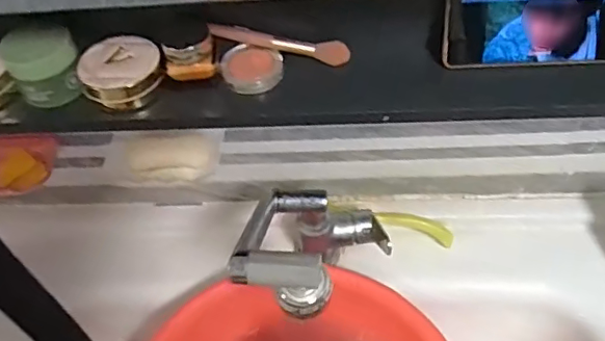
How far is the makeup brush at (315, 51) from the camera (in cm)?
53.9
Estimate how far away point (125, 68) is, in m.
0.524
